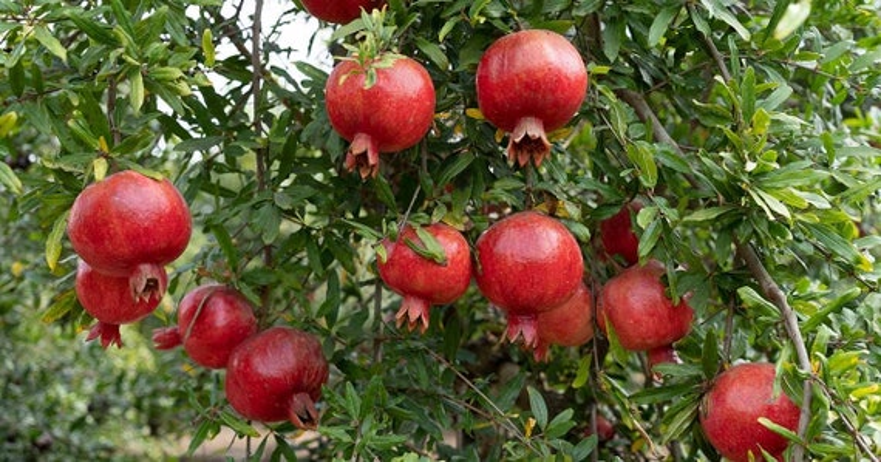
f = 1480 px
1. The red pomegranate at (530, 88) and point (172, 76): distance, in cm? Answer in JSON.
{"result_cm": 29.2}
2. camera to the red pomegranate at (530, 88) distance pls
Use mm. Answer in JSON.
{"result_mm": 1171}
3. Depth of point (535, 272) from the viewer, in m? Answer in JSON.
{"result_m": 1.196}
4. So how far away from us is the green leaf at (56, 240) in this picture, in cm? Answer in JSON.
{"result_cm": 122.5}
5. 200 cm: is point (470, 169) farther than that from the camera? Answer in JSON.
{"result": false}
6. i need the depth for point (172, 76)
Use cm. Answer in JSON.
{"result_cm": 120.6}
